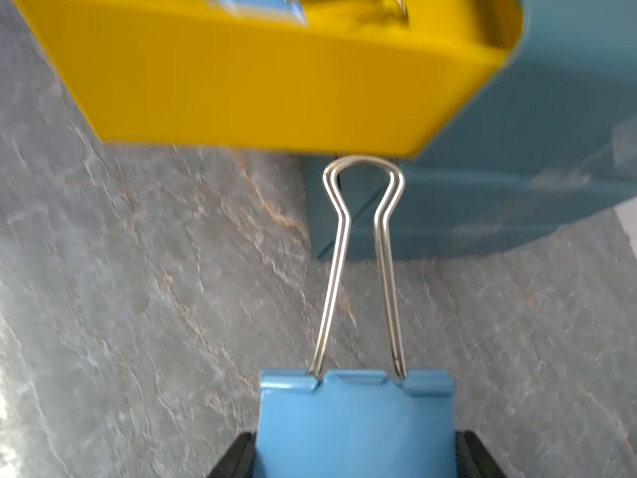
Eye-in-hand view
[INFO] depth margin the spot at (567, 326) over the spot at (147, 68): 25.9cm
[INFO] Euclidean the spot at (147, 68)–the spot at (343, 244): 6.5cm
[INFO] lens-to-spot at (343, 244) distance: 9.7cm
